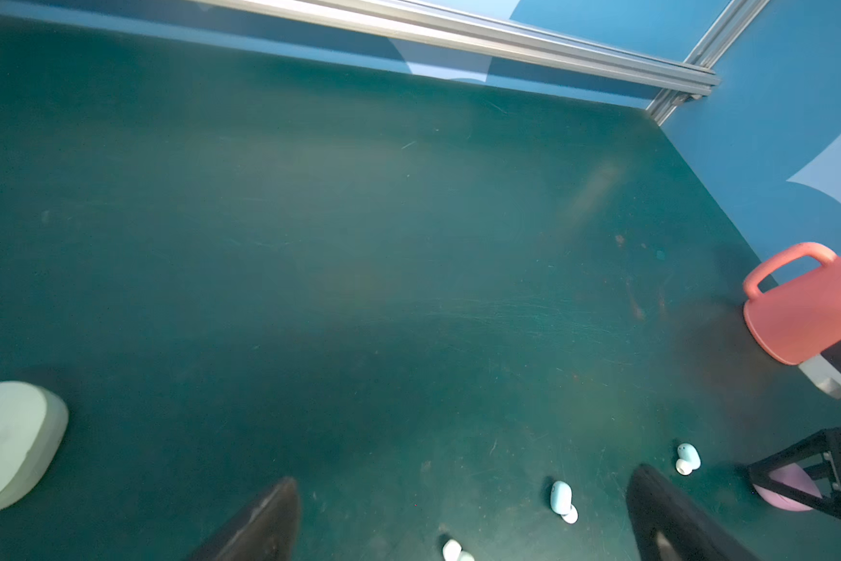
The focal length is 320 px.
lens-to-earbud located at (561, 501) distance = 25 centimeters.
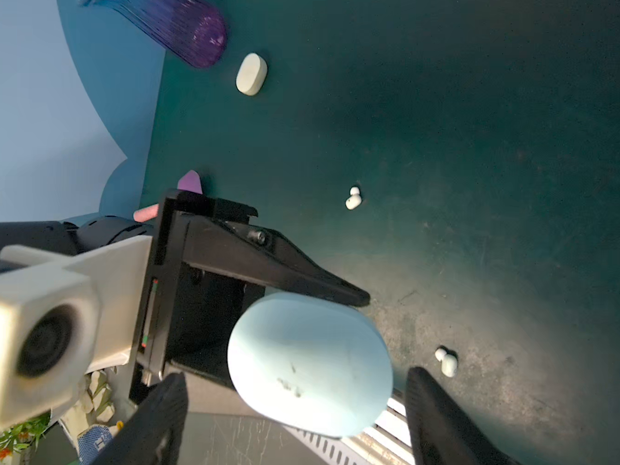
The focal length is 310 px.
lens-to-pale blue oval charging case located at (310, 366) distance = 11 centimeters.
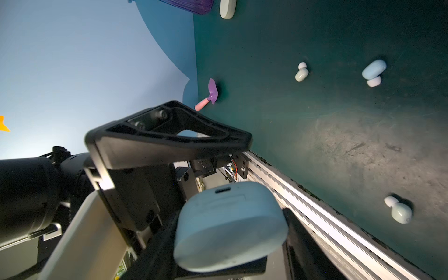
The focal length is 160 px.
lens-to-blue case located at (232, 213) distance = 7 centimeters.
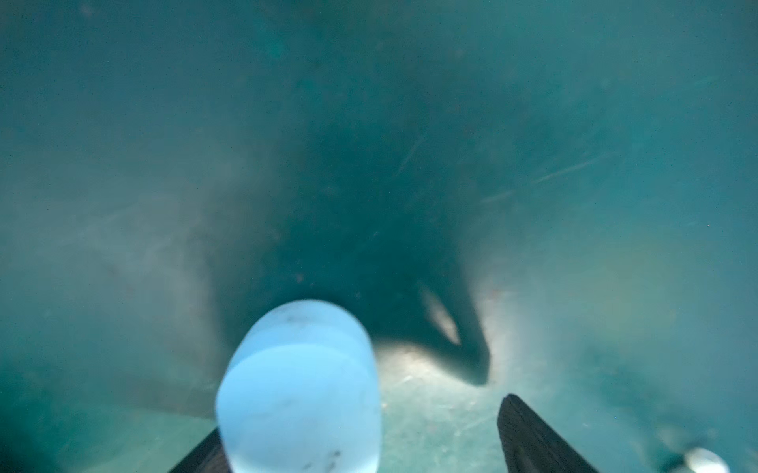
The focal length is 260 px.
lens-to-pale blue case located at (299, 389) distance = 6 centimeters.
